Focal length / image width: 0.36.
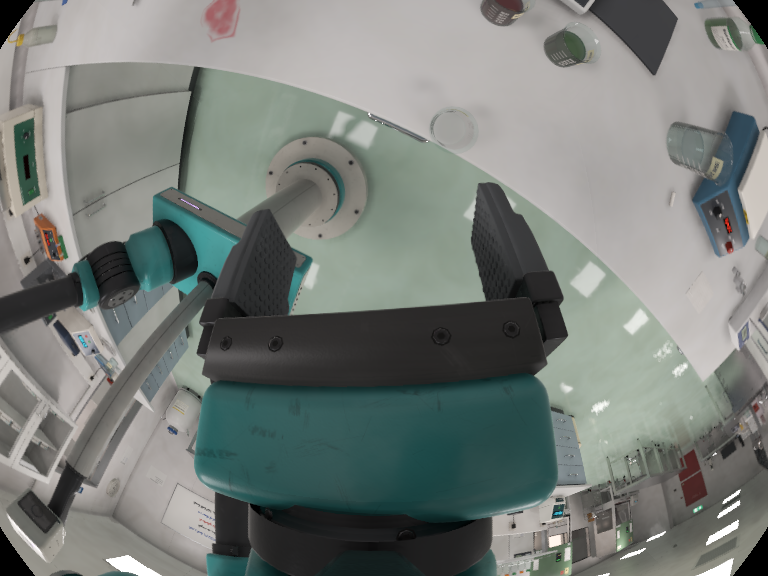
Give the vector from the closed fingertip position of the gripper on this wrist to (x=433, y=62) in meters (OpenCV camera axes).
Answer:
(0.070, -0.268, 0.144)

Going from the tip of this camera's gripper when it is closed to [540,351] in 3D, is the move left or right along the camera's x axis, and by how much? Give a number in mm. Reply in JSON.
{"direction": "right", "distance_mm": 42}

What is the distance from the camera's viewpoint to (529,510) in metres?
1.61

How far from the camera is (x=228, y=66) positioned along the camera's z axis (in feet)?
0.93

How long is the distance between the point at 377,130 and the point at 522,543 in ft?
18.41

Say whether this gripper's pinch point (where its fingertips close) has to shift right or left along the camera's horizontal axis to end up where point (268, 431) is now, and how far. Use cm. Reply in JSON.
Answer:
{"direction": "left", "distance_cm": 2.3}

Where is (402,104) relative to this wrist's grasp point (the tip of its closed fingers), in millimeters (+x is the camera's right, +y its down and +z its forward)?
(29, -219, 185)

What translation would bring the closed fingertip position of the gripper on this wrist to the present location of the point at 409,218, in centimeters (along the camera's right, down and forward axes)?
(13.1, -31.3, 119.0)

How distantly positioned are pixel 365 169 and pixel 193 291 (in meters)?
0.94

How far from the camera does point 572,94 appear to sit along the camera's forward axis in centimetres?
25.3

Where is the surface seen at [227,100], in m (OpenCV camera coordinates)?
(-0.820, -0.982, 1.024)

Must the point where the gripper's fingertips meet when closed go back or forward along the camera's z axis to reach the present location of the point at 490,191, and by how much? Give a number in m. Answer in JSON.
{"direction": "back", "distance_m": 0.026}

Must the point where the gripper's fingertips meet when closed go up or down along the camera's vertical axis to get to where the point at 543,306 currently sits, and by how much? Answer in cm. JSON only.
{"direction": "down", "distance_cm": 3.7}

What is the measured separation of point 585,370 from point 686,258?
1940 millimetres

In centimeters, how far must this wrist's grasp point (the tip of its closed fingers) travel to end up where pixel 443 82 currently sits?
30.2

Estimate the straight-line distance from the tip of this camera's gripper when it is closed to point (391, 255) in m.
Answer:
1.33

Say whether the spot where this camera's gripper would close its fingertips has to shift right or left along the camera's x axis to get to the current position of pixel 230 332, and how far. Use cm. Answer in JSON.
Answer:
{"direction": "left", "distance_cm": 4.2}

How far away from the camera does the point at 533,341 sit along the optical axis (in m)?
0.06

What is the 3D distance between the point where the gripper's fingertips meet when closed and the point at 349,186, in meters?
1.19

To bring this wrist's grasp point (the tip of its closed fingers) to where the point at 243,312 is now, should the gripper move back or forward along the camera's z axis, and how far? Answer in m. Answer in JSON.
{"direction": "back", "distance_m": 0.033}
